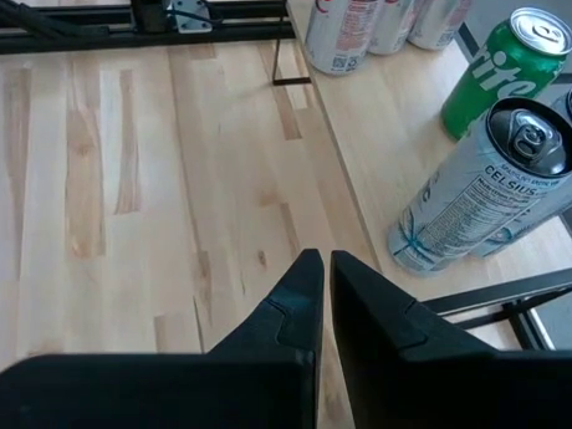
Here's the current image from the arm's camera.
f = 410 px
If this were one lens of a stereo pair, which would show the smaller disparity between left and right images: the Coke can at <393, 30> or the placed can at <515, 157>?
Answer: The Coke can
If two balls were rolled at equal speed straight from the camera, one to the green can at <515, 67> and one to the placed can at <515, 157>, which object would be hit later, the placed can at <515, 157> or the green can at <515, 67>?
Answer: The green can
Would sliding the Coke can at <393, 30> rightward in the image start closing the horizontal gap to the green can at <515, 67>?
Answer: Yes
Which vertical edge of the frame is the closest one to the green can at <515, 67>, right or left?
Answer: Right
When passing the placed can at <515, 157> over to the Coke can at <393, 30>, does the object travel rightward in the photo?
Answer: No
